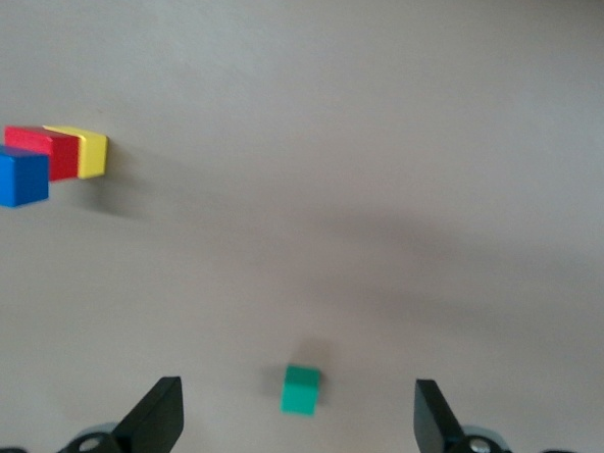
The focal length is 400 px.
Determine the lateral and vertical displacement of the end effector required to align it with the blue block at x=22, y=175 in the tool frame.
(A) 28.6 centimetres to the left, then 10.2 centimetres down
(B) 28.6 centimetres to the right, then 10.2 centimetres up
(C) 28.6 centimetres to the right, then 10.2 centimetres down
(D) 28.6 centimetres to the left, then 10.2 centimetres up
D

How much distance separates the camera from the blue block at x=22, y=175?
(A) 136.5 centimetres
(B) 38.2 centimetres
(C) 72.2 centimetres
B

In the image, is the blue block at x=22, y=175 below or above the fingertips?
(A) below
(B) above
B

